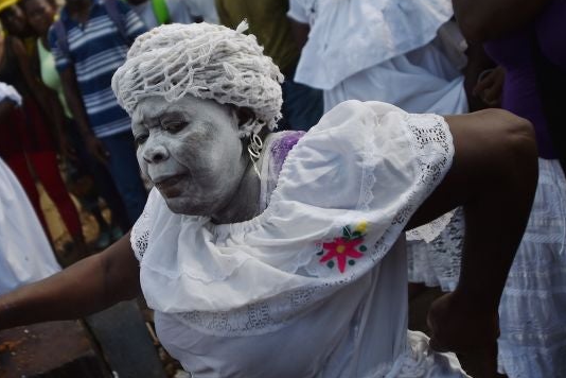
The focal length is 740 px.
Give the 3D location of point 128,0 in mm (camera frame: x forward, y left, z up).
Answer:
(6050, 1284, 1572)

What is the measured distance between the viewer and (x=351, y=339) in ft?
5.47

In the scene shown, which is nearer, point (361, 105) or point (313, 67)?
point (361, 105)

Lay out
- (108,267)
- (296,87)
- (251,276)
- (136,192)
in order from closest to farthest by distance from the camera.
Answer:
(251,276)
(108,267)
(296,87)
(136,192)

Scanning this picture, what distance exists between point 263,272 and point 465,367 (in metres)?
2.40

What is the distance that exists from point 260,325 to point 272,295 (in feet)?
0.29

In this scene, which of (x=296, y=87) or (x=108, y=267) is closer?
(x=108, y=267)

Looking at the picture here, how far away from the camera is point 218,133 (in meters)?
1.69

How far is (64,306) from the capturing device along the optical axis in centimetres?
193

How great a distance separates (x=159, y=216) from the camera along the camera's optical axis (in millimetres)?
1837

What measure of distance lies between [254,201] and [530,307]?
1.40 metres

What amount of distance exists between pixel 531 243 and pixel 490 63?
0.79 metres

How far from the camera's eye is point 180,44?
1.64 meters

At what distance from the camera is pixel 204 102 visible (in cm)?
169

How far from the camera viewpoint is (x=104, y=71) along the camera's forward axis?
5.35 m

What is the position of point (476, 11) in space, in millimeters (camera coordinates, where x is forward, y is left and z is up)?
(2299, -578, 537)

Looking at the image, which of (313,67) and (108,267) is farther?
(313,67)

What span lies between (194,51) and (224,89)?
0.11m

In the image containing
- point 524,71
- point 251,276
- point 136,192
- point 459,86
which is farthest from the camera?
point 136,192

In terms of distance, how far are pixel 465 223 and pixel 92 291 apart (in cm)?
97

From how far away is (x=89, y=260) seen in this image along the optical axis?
1988mm

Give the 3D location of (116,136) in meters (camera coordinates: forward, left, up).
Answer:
(5.55, 1.27, 0.40)

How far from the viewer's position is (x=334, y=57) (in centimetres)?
364
